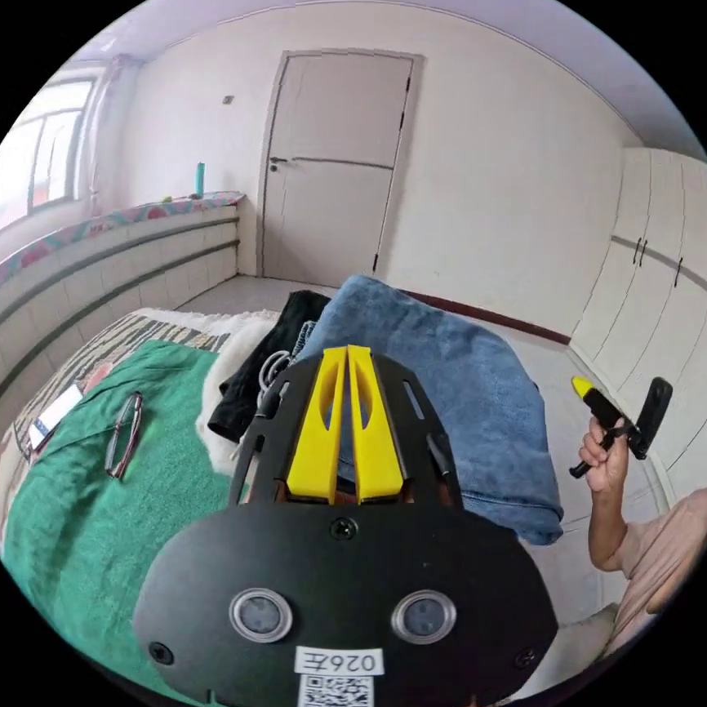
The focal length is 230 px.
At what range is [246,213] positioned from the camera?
5.450 feet

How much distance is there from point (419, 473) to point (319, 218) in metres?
1.946

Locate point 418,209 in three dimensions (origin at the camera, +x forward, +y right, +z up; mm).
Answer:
(1506, 493, 1091)

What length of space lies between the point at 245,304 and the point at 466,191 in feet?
6.058

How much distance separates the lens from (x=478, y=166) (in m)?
1.230

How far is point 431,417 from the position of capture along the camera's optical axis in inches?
3.29

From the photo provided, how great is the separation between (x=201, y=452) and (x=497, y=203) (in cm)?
214.4

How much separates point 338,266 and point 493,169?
4.917 feet

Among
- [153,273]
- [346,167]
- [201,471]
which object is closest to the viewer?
[201,471]

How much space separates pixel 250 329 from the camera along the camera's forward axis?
37.8cm

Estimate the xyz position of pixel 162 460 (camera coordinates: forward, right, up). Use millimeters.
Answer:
(240, -273, -153)

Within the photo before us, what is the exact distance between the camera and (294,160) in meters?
1.393

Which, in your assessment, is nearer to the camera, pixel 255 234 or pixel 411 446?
pixel 411 446

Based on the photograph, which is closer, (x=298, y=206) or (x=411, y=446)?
(x=411, y=446)

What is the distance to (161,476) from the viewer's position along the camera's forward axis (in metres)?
0.221

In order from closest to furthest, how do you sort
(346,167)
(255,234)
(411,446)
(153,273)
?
(411,446), (153,273), (346,167), (255,234)

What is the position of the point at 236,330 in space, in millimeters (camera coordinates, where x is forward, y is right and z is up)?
(467, -258, 51)

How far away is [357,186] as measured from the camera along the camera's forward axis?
1.474 m

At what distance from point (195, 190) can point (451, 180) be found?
2.103 meters

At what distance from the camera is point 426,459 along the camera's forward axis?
0.227 feet

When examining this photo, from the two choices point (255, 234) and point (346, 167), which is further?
point (255, 234)

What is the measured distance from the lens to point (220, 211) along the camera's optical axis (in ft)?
4.806

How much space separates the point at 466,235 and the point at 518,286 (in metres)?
0.641
